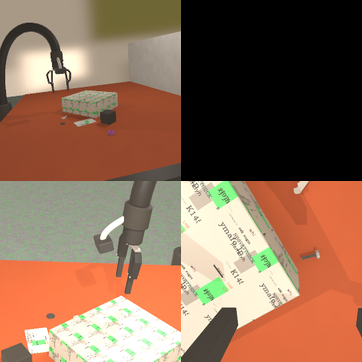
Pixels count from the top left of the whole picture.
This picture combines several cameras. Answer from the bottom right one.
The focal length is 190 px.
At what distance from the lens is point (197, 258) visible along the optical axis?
14.3 cm

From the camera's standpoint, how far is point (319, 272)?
21.2cm

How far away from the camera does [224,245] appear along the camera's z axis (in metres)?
0.139

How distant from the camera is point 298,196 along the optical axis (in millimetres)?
194

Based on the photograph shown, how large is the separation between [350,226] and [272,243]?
9.4cm

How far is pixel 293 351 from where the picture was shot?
24.3 centimetres

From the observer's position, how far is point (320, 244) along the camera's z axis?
204 millimetres

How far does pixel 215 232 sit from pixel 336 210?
0.405 feet

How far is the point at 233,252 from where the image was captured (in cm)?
13.9

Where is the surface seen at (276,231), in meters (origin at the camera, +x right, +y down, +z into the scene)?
(0.006, -0.043, 0.206)

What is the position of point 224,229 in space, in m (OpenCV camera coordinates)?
(-0.032, -0.029, 0.136)

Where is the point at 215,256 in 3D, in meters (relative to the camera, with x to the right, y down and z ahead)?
(-0.039, -0.010, 0.142)

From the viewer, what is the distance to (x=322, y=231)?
0.200 m

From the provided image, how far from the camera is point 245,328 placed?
0.792ft
